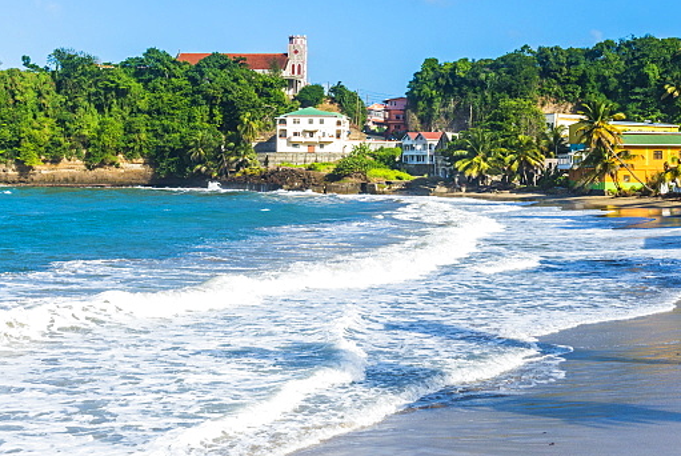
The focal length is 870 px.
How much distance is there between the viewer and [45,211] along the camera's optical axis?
55.8 meters

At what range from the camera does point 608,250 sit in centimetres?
2762

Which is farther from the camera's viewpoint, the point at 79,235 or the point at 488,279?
the point at 79,235

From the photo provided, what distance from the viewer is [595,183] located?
2820 inches

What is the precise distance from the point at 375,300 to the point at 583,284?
5009 mm

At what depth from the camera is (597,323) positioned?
14.2 metres

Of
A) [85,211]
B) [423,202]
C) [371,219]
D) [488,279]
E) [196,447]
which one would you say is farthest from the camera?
[423,202]

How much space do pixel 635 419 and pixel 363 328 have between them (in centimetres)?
651

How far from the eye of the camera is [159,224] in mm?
43167

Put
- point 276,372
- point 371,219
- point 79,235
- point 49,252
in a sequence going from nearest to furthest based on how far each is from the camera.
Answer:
point 276,372
point 49,252
point 79,235
point 371,219

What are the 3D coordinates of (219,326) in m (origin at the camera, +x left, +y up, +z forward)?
(2.00, -1.61, 14.77)

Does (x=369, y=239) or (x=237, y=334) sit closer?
(x=237, y=334)

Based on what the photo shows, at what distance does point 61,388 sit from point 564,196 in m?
65.7

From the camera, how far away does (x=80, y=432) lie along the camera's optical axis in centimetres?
848

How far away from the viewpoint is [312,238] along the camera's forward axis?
33.8 metres

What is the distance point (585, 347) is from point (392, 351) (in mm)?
2722

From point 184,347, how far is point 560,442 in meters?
6.68

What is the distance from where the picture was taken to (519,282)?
20065 millimetres

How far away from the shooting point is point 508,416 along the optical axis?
8.66m

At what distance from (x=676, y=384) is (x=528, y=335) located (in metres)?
3.93

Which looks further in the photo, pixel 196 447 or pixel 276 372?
pixel 276 372

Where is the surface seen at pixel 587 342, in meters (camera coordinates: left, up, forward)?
(-3.60, -1.65, 12.64)

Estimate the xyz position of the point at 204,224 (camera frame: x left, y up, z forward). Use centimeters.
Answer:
(662, 21, 4304)
